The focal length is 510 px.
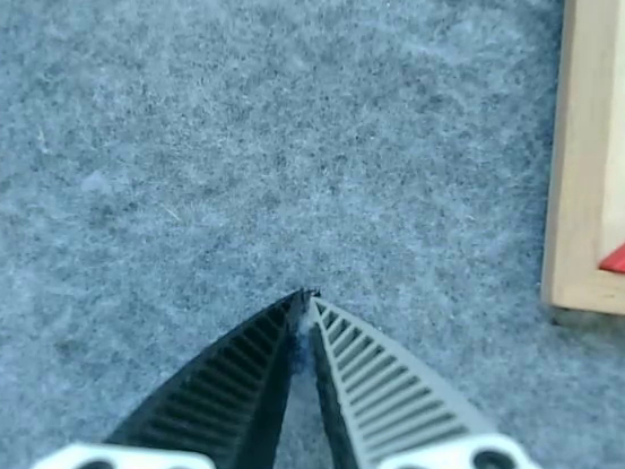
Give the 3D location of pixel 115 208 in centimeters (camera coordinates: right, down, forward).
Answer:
(-5.2, -0.7, 13.8)

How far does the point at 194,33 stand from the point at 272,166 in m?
0.041

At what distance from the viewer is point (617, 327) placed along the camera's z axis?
0.401 ft

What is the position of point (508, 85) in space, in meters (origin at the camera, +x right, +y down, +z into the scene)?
(0.050, -0.038, 0.128)

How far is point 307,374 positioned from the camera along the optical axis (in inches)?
4.91

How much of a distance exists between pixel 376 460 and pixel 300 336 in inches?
2.00

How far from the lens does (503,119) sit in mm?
128

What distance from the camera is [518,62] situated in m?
0.128

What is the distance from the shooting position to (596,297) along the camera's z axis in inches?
4.52

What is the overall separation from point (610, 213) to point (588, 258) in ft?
0.045

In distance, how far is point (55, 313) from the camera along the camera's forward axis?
138 millimetres

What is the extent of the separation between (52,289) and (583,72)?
0.144 meters

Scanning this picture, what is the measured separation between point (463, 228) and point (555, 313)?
0.030 metres

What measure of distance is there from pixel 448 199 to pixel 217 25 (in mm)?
76

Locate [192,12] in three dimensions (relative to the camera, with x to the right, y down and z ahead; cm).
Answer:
(-3.2, -5.9, 13.7)

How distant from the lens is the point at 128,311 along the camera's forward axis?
0.448 ft

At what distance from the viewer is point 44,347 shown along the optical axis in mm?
138

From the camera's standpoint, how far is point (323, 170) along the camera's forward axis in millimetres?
132
